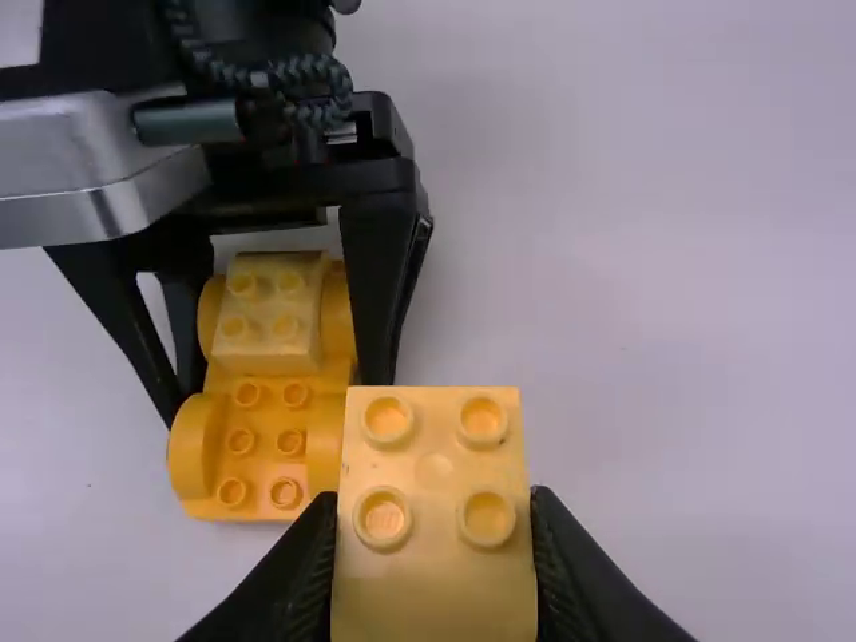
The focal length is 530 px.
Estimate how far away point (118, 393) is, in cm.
20.3
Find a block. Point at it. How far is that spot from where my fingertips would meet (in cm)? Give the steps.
Where the fingertips would meet: at (433, 519), depth ≈ 9.5 cm
Block: at (435, 565), depth ≈ 8.4 cm
Forward = object depth - fingertip depth = 8.4 - 9.5 = -1.1 cm
Right of the fingertips ≈ 0.0 cm
Down from the fingertips ≈ 0.4 cm
Distance = sqrt(forward^2 + right^2 + down^2) = sqrt((-1.1)^2 + 0.0^2 + 0.4^2) = 1.2 cm
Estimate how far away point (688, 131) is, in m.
0.250
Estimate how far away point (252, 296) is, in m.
0.167
